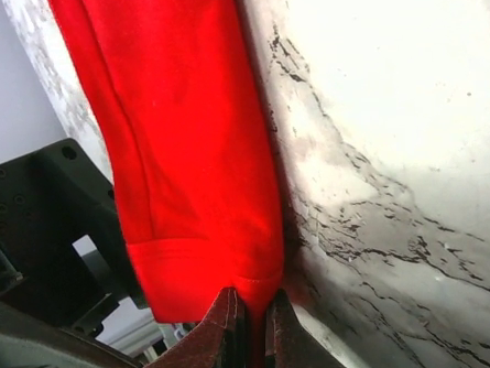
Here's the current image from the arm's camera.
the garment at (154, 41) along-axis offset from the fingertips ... 34 mm
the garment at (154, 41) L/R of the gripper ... left
